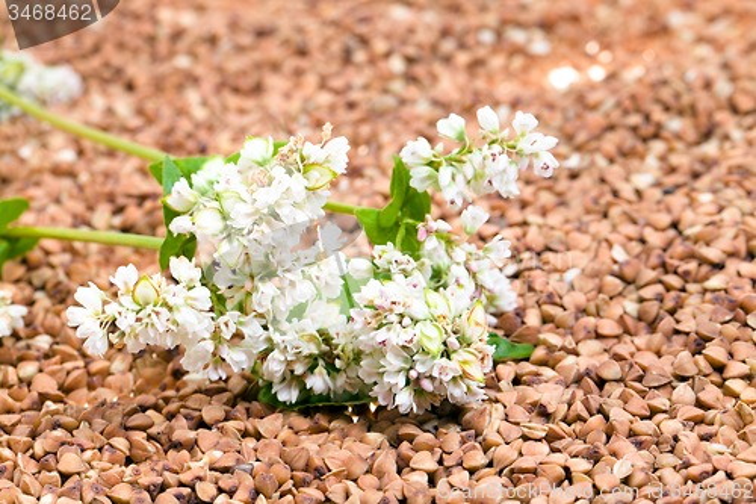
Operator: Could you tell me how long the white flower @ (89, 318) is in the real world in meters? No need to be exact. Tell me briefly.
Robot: I make the white flower @ (89, 318) about 0.01 meters.
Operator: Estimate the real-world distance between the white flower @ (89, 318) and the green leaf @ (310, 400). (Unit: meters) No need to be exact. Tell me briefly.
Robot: ~0.04 meters
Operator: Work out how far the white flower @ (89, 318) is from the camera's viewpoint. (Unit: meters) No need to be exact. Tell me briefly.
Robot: About 0.16 meters from the camera.
